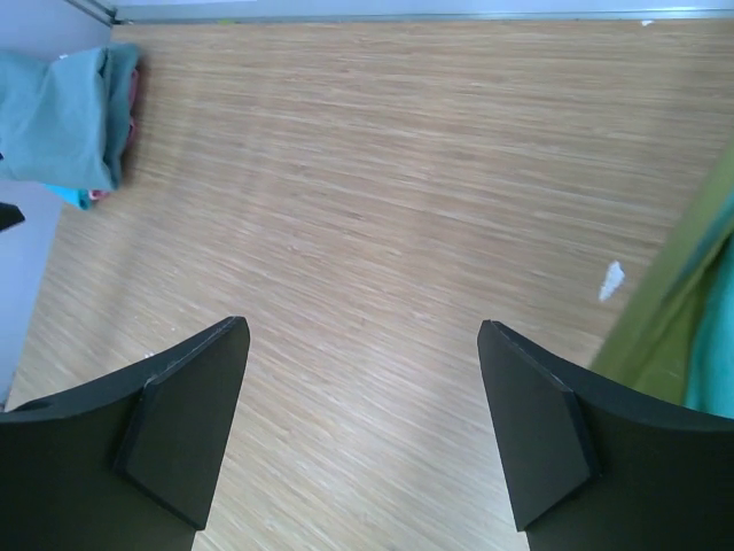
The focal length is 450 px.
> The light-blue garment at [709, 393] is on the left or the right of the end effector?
right
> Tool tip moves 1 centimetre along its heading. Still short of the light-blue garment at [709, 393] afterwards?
yes
